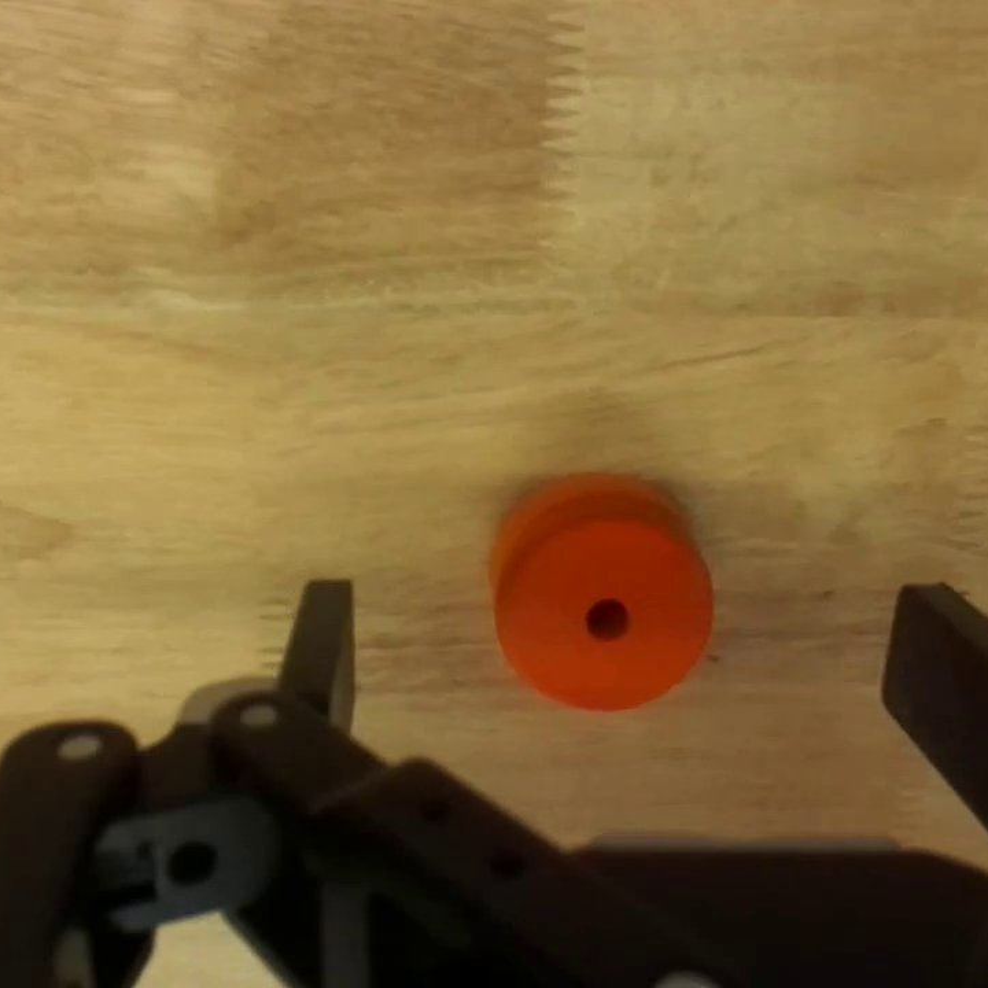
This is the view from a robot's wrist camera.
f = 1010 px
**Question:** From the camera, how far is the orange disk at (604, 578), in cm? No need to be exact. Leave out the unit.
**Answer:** 17

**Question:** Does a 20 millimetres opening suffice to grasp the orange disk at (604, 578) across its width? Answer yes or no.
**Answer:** no

